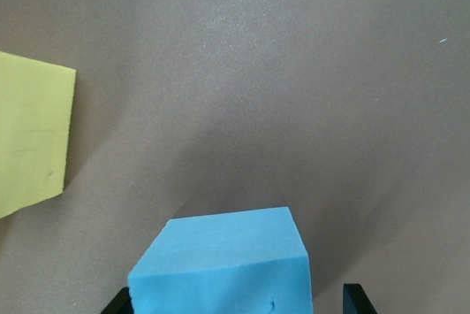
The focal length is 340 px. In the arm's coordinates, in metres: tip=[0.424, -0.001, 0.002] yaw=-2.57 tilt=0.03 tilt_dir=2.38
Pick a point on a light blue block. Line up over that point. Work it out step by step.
Light blue block: pixel (221, 293)
Going straight down, the gripper lands at: (242, 291)
Gap right in the image: about -0.005 m
Gap up in the image: about 0.026 m
Image right, in the arm's axes = (cos(yaw), sin(yaw)) = (cos(-2.57), sin(-2.57)) = (-0.841, -0.541)
Image up, in the arm's axes = (-sin(yaw), cos(yaw)) = (0.541, -0.841)
Move = gap right * image right + gap up * image up = -0.005 * (-0.841, -0.541) + 0.026 * (0.541, -0.841) = (0.018, -0.019) m
New position = tip + move = (0.424, -0.001) + (0.018, -0.019) = (0.442, -0.020) m
Length of the move = sqrt(0.018^2 + (-0.019)^2) = 0.026 m
Lined up to begin with (within 0.02 m)? 0.026 >= 0.02, so no
